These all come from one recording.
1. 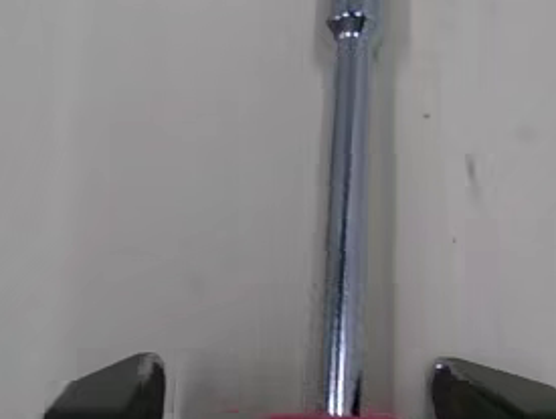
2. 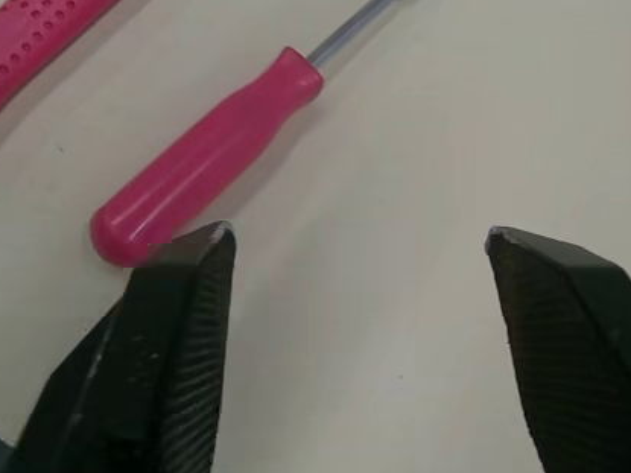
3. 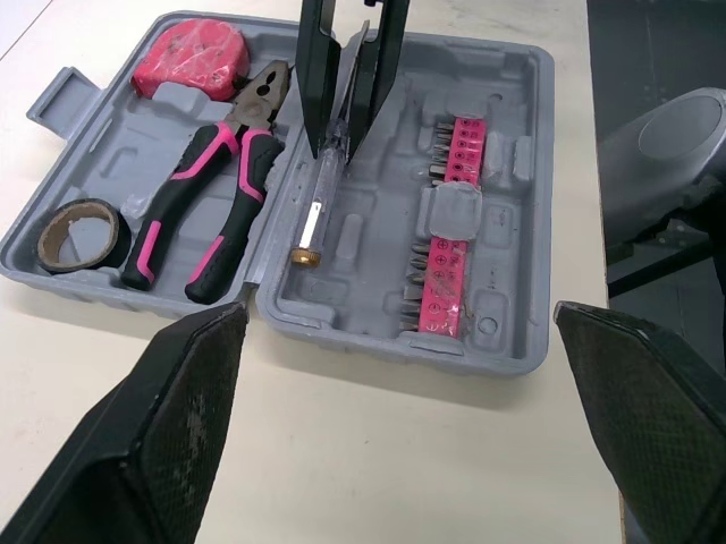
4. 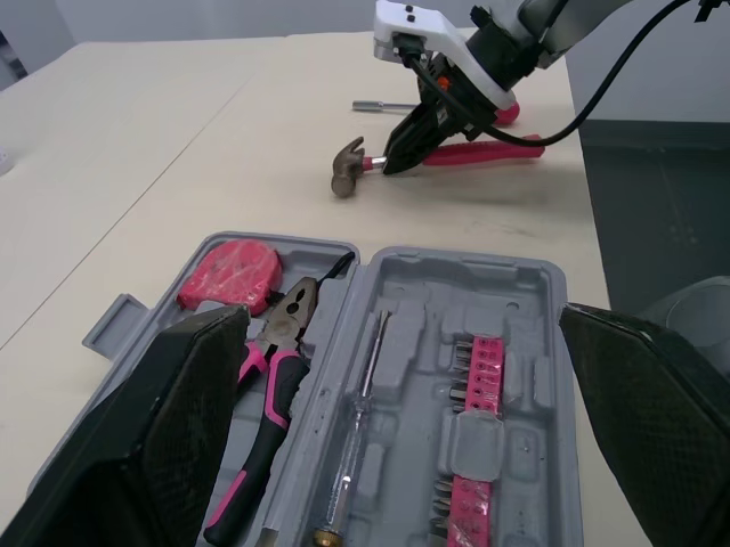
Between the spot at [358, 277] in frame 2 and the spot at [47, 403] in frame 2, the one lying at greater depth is the spot at [358, 277] in frame 2.
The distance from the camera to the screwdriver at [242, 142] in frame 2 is 0.177 m.
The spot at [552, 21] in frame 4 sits 0.276 m from the camera.
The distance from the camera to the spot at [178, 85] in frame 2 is 0.184 m.
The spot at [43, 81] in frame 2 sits 0.176 m from the camera.
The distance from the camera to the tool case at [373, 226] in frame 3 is 0.212 m.
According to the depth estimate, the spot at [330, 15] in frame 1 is 0.117 m from the camera.
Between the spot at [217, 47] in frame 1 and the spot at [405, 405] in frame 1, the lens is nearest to the spot at [405, 405] in frame 1.
